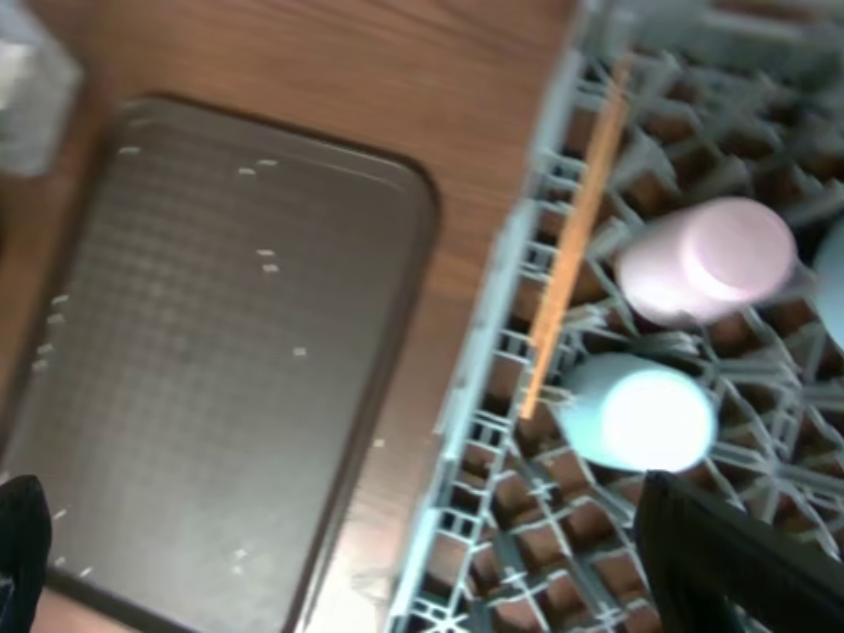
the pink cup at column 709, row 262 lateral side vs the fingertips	Right
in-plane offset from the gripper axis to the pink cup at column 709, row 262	Right: 0.195 metres, then down: 0.031 metres
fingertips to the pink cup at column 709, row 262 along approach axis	0.220 metres
